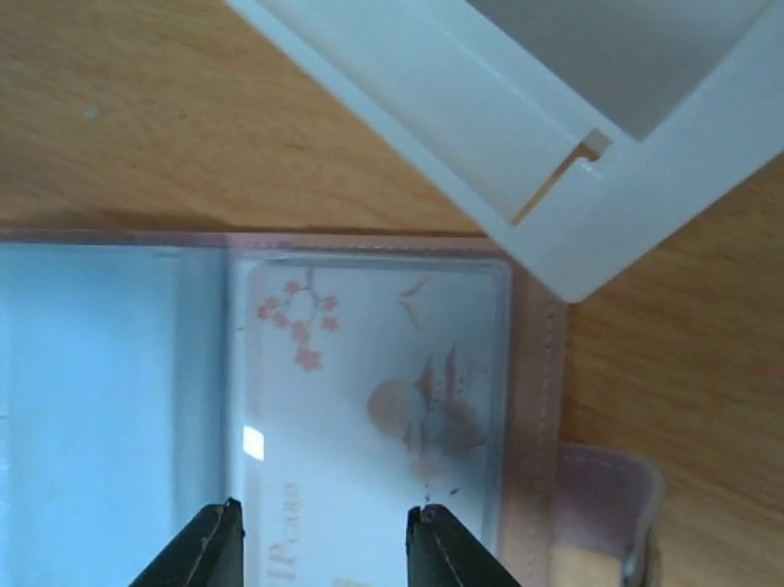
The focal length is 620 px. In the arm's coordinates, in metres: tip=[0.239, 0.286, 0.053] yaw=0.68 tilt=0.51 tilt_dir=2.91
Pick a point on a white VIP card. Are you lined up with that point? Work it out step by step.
White VIP card: at (372, 403)
Spot straight below the gripper: (381, 468)
Gap right in the picture ≈ -0.001 m
Gap up in the picture ≈ 0.014 m
Picture right, in the arm's axes = (cos(yaw), sin(yaw)) = (cos(0.68), sin(0.68)) = (0.778, 0.629)
Picture up, in the arm's axes = (-sin(yaw), cos(yaw)) = (-0.629, 0.778)
Move = gap right × picture right + gap up × picture up = -0.001 × (0.778, 0.629) + 0.014 × (-0.629, 0.778) = (-0.010, 0.010) m
Goal = tip + move = (0.239, 0.286) + (-0.010, 0.010) = (0.229, 0.296) m
Length of the move = √((-0.010)² + 0.010²) = 0.014 m
Lined up (within 0.02 m)? 0.014 < 0.02, so yes
